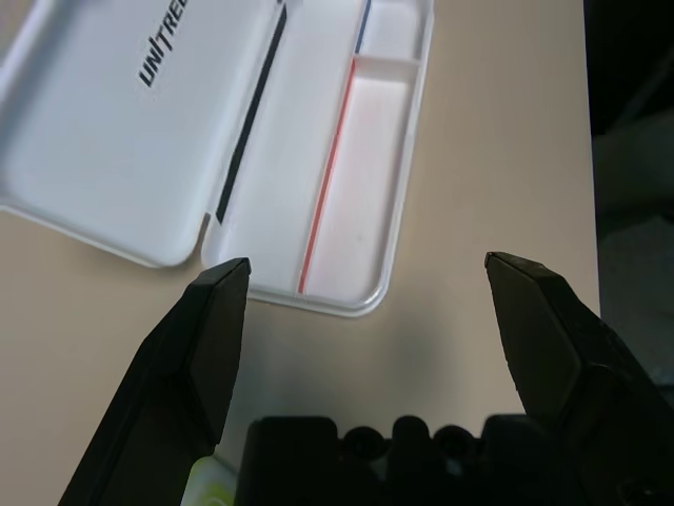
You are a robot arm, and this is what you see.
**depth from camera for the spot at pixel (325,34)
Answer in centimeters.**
24.1 centimeters

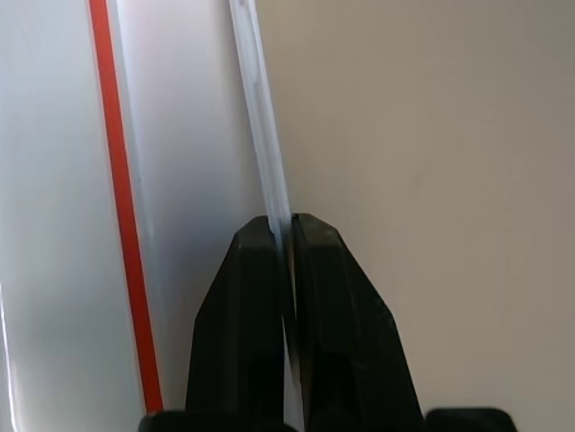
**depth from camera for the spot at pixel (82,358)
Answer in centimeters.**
12.0 centimeters

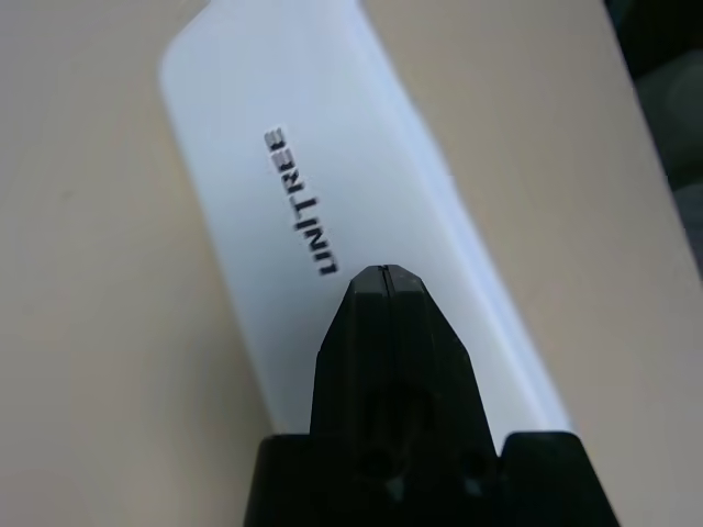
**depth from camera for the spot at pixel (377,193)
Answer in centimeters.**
12.9 centimeters

